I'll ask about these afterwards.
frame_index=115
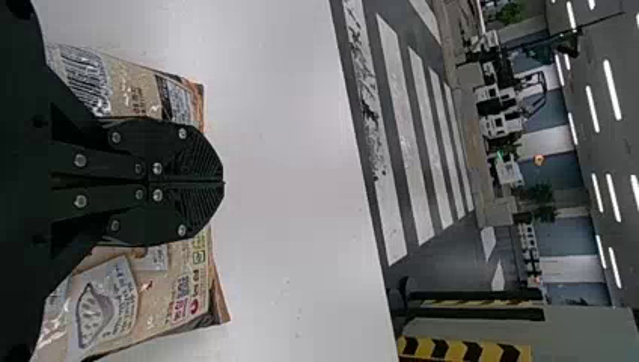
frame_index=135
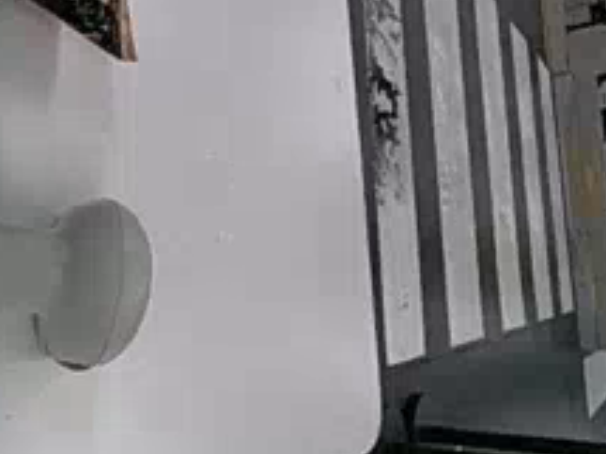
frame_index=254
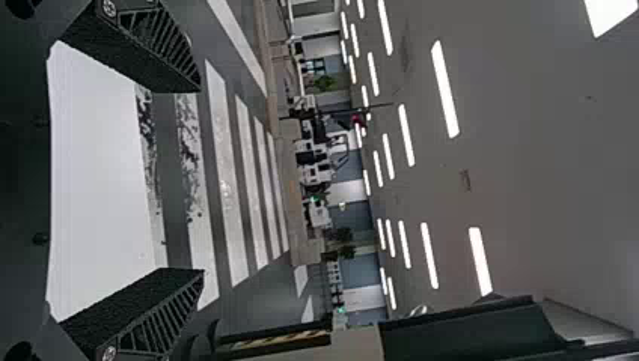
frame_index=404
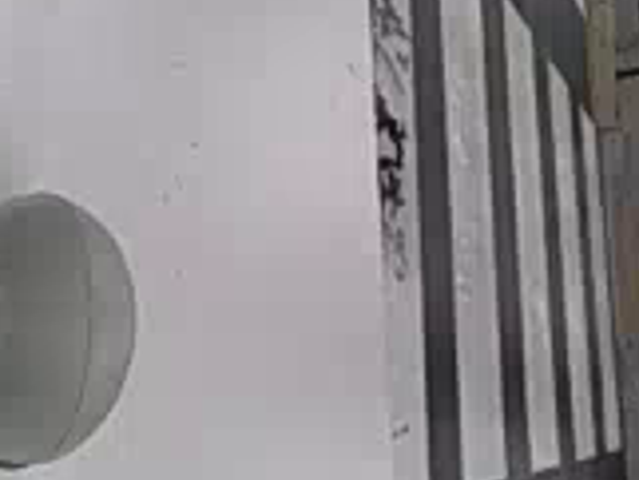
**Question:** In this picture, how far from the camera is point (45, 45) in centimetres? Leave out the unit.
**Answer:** 29.3

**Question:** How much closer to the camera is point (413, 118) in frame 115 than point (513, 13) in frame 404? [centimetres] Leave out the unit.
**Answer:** 84.4

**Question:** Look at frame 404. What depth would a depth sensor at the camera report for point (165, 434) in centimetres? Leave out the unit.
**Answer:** 33.2

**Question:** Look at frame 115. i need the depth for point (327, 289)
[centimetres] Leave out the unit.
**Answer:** 37.3

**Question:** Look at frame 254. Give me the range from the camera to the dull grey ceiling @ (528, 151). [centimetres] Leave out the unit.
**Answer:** 269.6

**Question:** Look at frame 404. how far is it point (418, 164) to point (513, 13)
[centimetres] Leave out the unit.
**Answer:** 185.4

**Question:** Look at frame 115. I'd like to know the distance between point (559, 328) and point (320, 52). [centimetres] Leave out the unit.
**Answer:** 239.0

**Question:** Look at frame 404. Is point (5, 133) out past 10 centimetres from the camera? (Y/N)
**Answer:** Y.

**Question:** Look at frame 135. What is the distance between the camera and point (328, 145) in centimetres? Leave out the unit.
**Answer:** 52.2

